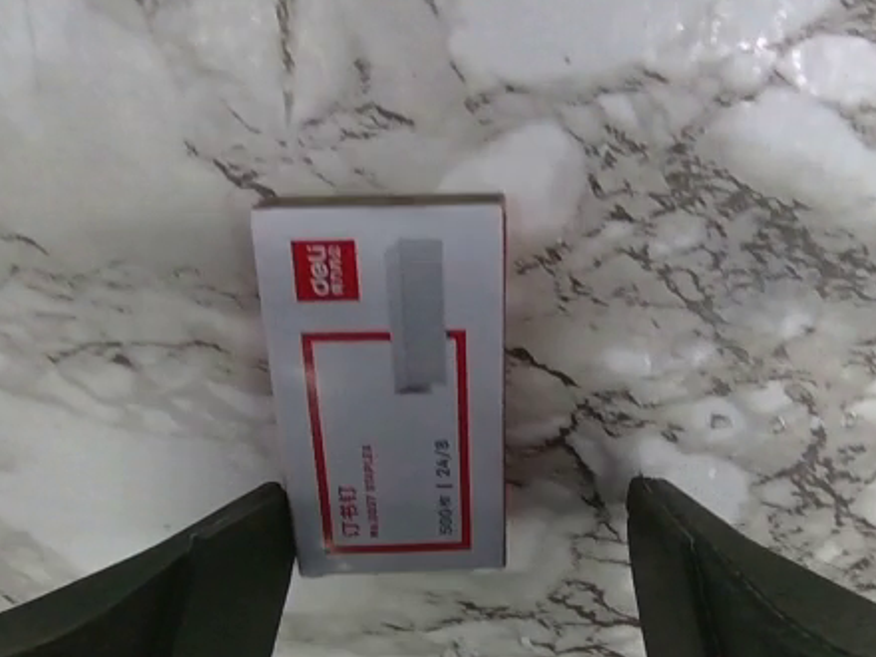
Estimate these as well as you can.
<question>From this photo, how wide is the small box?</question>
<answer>approx. 39 millimeters</answer>
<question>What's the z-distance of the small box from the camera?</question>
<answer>approx. 126 millimeters</answer>
